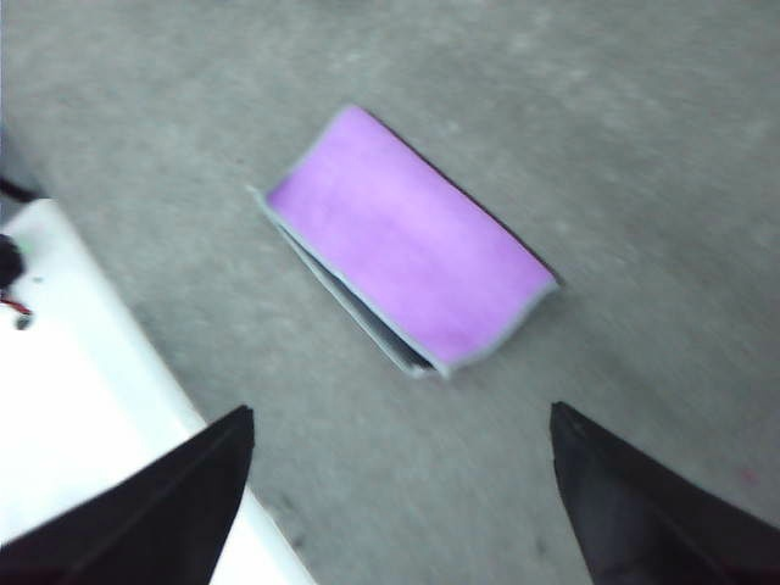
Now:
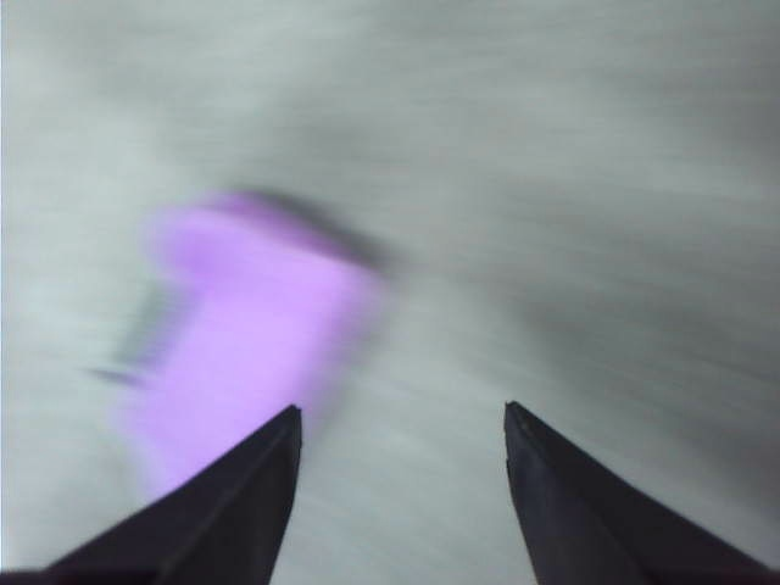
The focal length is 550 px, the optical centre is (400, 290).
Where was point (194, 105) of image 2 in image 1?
[354, 56]
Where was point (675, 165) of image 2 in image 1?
[626, 173]
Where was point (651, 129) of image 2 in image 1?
[620, 154]
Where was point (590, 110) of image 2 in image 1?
[595, 137]
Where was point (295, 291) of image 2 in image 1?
[419, 181]
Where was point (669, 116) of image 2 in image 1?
[629, 151]
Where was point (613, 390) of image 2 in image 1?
[574, 263]
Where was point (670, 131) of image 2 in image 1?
[628, 157]
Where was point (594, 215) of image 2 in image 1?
[585, 185]
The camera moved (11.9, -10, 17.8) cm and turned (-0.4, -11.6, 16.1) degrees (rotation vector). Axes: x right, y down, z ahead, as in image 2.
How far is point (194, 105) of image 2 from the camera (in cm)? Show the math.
Same point in image 1: (354, 56)
Lens distortion: small
With the camera's turn undone = (354, 56) rotated by (0.4, 11.6, -16.1) degrees = (401, 60)
Parallax in x = 401 - 194 = 207 px
Pixels from centre = 401 - 400 = 1 px
Depth = (focal length * move right - pixels from centre * move ahead) / parallax = (550 * 11.9 - 1 * 17.8) / 207 = (6545 - 17.8) / 207 = 6527.2 / 207 = 31.5 cm
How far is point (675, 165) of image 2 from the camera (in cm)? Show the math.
Same point in image 1: (626, 173)
Lens distortion: small
With the camera's turn undone = (626, 173) rotated by (0.4, 11.6, -16.1) degrees = (720, 75)
Parallax in y = 75 - 165 = -90 px
Pixels from centre = 75 - 290 = -215 px
Depth = (focal length * move down - pixels from centre * move ahead) / parallax = (550 * (-10) - (-215) * 17.8) / (-90) = (-5500 - (-3827)) / (-90) = -1673 / (-90) = 18.6 cm
